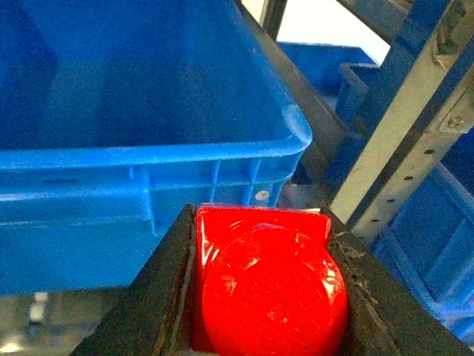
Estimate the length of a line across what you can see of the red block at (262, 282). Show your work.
Real size: about 2.8 cm
Opposite edges: (196, 280), (344, 285)
Size in the image = sqrt((344 - 196)^2 + (285 - 280)^2) = 148 px
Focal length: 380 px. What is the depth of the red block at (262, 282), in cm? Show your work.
Distance = focal length * real size / size in the image = 380 * 2.8 / 148 = 7.2 cm
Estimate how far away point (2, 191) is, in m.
0.212
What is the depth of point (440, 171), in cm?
52.0
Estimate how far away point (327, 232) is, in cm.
8.4
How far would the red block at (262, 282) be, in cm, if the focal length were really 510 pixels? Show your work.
Distance = focal length * real size / size in the image = 510 * 2.8 / 148 = 9.6 cm
